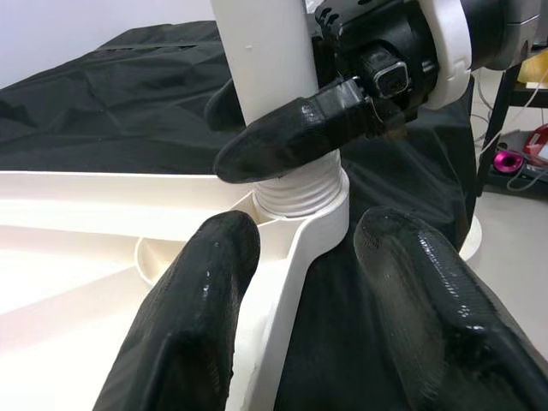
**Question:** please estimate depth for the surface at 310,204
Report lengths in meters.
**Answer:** 0.176 m

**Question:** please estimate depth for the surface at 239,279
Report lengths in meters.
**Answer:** 0.080 m

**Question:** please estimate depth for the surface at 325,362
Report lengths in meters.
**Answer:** 0.154 m

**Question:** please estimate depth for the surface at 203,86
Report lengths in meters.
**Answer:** 0.397 m

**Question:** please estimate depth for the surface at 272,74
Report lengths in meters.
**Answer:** 0.141 m

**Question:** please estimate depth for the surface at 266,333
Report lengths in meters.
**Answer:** 0.136 m

